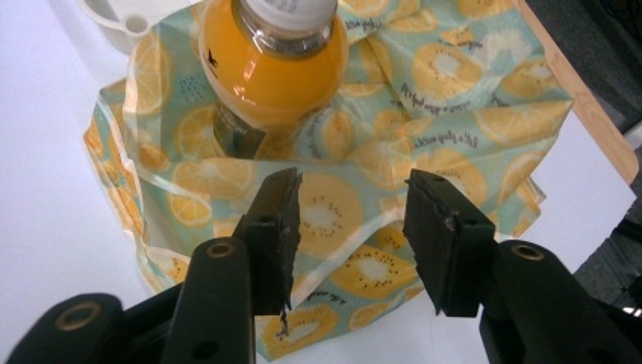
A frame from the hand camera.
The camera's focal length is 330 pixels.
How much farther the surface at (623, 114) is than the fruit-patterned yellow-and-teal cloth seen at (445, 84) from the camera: 103.8 centimeters.
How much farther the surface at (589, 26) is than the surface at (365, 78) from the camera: 106.6 centimeters.
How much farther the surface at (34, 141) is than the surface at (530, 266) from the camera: 14.5 centimeters.
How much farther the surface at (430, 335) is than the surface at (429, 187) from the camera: 15.5 centimeters.
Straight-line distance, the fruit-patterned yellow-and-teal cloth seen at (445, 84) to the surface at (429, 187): 15.1 centimeters.
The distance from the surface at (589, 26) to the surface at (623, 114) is 38.4 centimeters.
